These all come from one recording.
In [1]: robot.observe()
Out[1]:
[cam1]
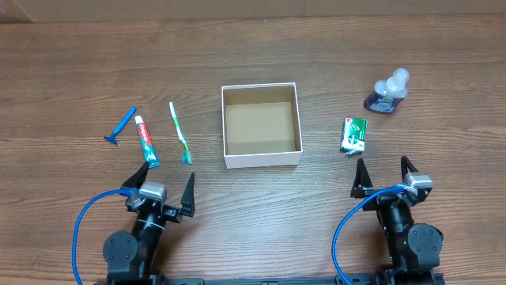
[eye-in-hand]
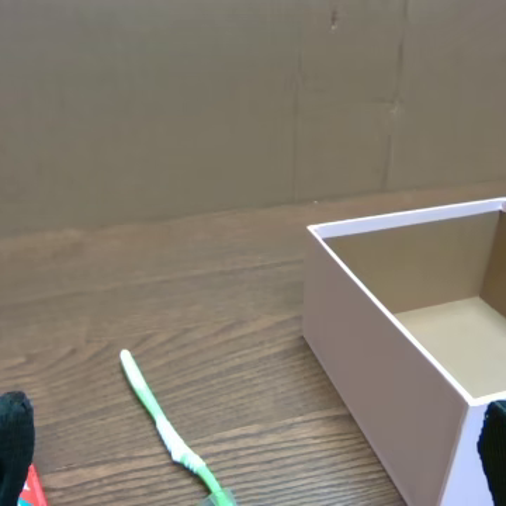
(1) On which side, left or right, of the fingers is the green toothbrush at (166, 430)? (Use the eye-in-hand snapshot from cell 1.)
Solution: Left.
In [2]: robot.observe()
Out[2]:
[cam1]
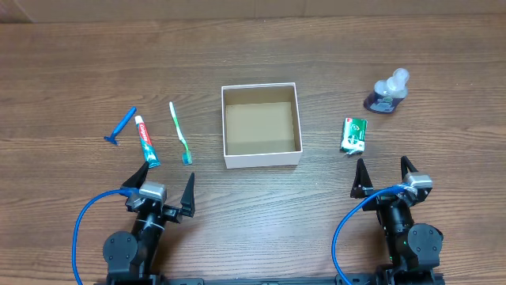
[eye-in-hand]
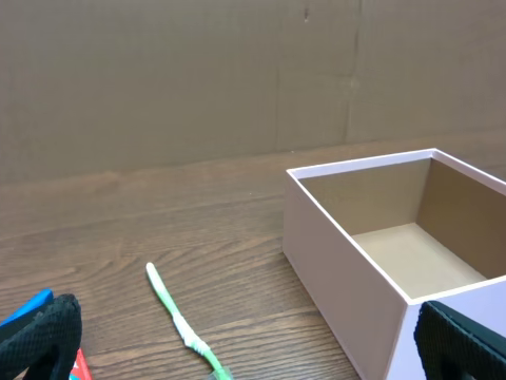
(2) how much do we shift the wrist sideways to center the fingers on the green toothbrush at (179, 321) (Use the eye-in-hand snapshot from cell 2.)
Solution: Left 6.2 cm.
